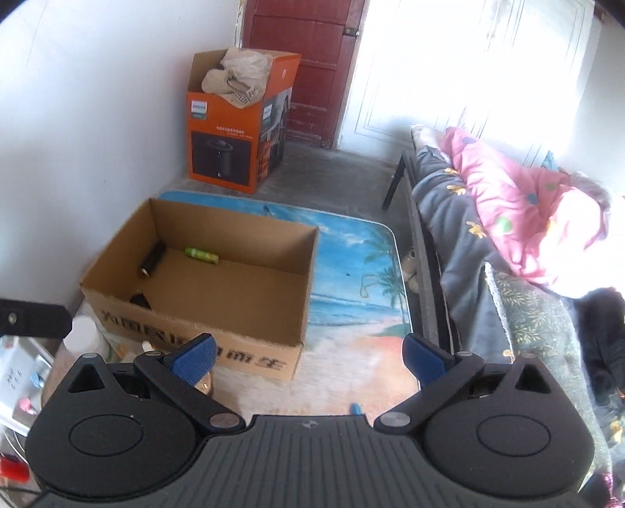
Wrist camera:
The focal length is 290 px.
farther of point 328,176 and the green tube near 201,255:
point 328,176
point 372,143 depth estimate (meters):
1.920
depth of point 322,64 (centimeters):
157.7
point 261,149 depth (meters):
1.332
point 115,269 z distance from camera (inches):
14.6
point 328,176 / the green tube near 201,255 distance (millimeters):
1402
